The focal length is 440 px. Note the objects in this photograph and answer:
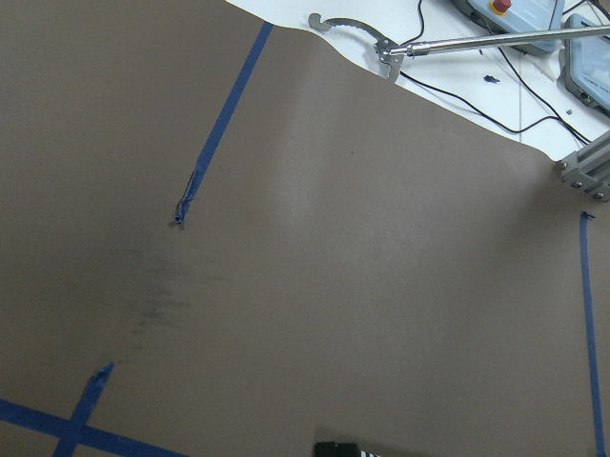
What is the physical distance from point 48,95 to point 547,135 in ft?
2.31

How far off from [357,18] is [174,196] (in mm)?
489

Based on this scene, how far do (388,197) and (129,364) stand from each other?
0.842ft

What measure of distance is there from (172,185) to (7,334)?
14.6 centimetres

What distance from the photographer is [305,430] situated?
0.984ft

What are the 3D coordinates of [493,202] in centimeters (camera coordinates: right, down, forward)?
(19.3, -3.0, 45.6)

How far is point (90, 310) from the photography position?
285 mm

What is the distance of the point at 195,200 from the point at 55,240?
0.10 meters

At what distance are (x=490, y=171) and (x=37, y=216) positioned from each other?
421 mm

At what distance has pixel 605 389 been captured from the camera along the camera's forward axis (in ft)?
1.32

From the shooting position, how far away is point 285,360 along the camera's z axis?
31.5cm

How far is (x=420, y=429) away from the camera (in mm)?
328

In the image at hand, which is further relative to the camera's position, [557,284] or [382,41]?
[382,41]

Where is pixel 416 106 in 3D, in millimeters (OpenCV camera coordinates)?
(119, -135, 477)

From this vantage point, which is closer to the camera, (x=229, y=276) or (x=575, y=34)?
(x=229, y=276)

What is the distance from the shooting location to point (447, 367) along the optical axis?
1.174 ft

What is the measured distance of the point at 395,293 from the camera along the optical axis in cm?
37.0

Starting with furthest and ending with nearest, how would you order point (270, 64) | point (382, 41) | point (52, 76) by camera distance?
point (382, 41) → point (270, 64) → point (52, 76)

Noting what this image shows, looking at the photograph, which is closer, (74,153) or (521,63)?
(74,153)

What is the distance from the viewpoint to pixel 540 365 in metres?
0.39

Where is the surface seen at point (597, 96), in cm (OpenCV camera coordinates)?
(51.3, -23.7, 77.7)

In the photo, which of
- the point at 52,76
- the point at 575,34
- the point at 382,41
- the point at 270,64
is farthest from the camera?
the point at 575,34

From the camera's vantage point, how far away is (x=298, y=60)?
0.44 meters
